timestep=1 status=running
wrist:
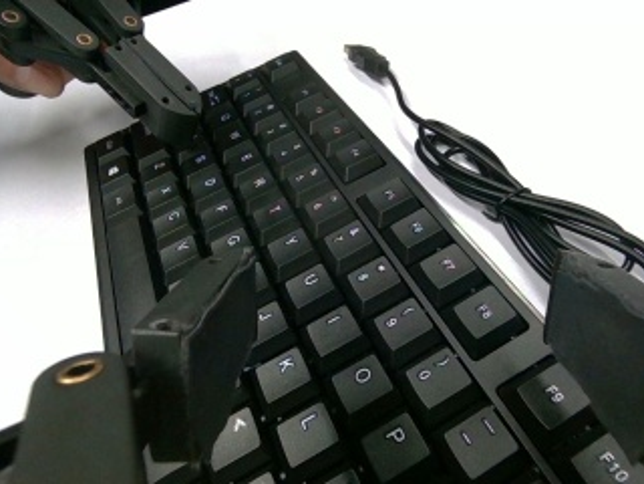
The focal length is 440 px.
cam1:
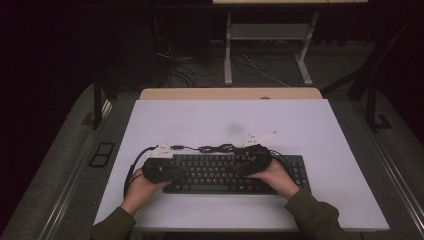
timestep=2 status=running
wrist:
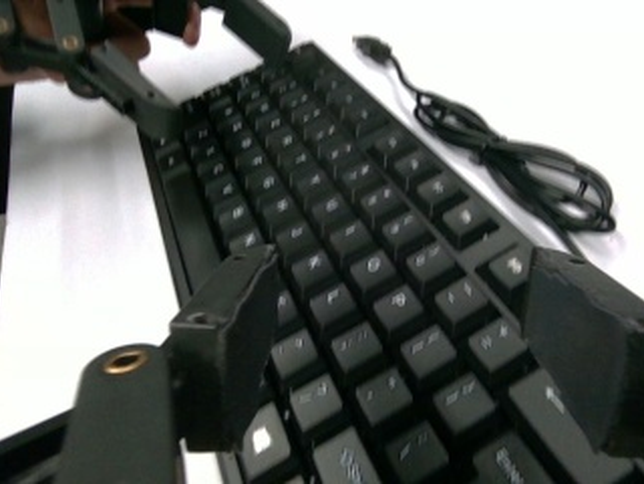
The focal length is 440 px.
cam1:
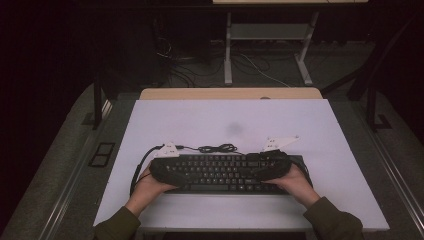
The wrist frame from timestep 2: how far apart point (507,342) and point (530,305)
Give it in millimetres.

Point (530,305) lies at a distance from point (507,342) of about 41 mm.

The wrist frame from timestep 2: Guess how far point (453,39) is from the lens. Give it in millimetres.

The camera sees point (453,39) at a depth of 288 mm.

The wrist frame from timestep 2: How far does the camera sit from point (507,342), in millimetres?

From the lens, point (507,342) is about 129 mm away.

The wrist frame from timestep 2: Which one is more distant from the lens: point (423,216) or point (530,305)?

Given point (423,216) and point (530,305), the farther one from the lens is point (423,216).

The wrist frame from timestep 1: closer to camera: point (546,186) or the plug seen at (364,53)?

Looking at point (546,186) and the plug seen at (364,53), what sits nearer the lens is point (546,186).

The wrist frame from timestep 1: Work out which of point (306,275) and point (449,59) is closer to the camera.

When point (306,275) and point (449,59) are compared by distance to the camera, the closer is point (306,275).

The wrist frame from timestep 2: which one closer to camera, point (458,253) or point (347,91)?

When point (458,253) and point (347,91) are compared by distance to the camera, the closer is point (458,253).

